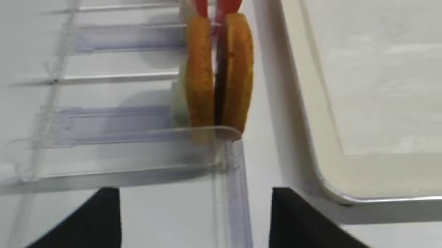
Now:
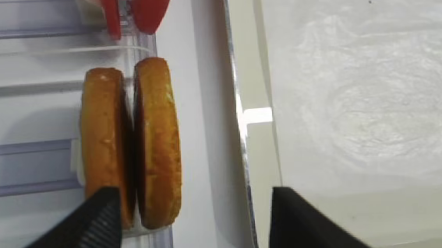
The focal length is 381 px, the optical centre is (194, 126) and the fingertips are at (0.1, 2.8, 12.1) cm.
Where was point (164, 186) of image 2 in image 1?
[242, 66]
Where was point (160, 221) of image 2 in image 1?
[237, 107]
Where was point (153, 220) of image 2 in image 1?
[232, 102]
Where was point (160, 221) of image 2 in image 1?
[237, 105]
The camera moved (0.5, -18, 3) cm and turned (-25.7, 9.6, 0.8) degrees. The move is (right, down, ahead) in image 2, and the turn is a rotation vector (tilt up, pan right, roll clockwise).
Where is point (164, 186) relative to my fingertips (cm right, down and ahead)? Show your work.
Same point in image 1: (242, 66)
Lens distortion: small
With the camera's turn undone = (242, 66) rotated by (25.7, -9.6, -0.8) degrees = (177, -137)
Parallax in y = -137 − 186 = -323 px
Pixels from centre = -137 − 126 = -263 px
Depth = (focal length × move down − pixels from centre × move ahead) ÷ parallax = (381 × (-18) − (-263) × 3) ÷ (-323) = (-6858 − (-789)) ÷ (-323) = -6069 ÷ (-323) = 18.8 cm
Right of the camera = (x − centre x) × depth ÷ focal length = (164 − 194) × 18.8 ÷ 381 = -1.5 cm
Down from the camera = (y − centre y) × depth ÷ focal length = (186 − 126) × 18.8 ÷ 381 = 3.0 cm
From the fingertips = (right, down, depth) − fingertips = (-1.5, 3.0, 18.8) − (0.1, 2.8, 12.1) = (-1.6, 0.2, 6.7) cm
Between the fingers? no
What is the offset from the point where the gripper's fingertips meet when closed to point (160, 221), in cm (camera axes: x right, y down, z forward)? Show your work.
Same point in image 1: (237, 107)
Lens distortion: small
With the camera's turn undone = (237, 107) rotated by (25.7, -9.6, -0.8) degrees = (172, -81)
Parallax in y = -81 − 221 = -302 px
Pixels from centre = -81 − 126 = -207 px
Depth = (focal length × move down − pixels from centre × move ahead) ÷ parallax = (381 × (-18) − (-207) × 3) ÷ (-302) = (-6858 − (-621)) ÷ (-302) = -6237 ÷ (-302) = 20.7 cm
Right of the camera = (x − centre x) × depth ÷ focal length = (160 − 194) × 20.7 ÷ 381 = -1.8 cm
Down from the camera = (y − centre y) × depth ÷ focal length = (221 − 126) × 20.7 ÷ 381 = 5.2 cm
From the fingertips = (right, down, depth) − fingertips = (-1.8, 5.2, 20.7) − (0.1, 2.8, 12.1) = (-1.9, 2.4, 8.6) cm
Between the fingers? no
